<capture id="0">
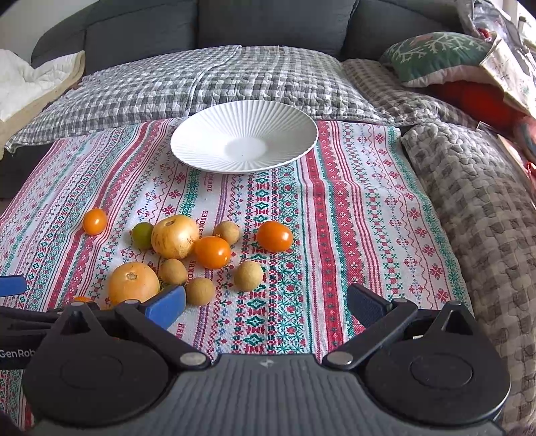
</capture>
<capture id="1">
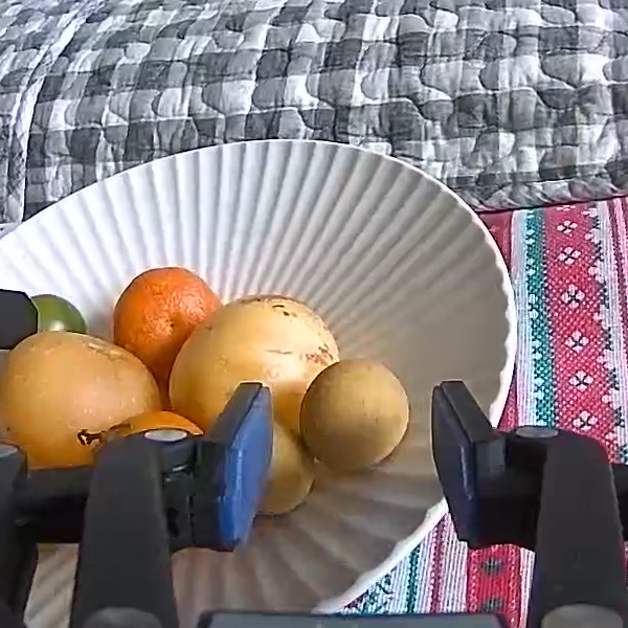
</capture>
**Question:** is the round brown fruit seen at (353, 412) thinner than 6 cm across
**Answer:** Yes

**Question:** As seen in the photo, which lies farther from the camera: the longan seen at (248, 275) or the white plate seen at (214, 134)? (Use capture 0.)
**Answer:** The white plate

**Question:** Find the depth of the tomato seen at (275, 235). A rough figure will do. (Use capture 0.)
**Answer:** Approximately 24 cm

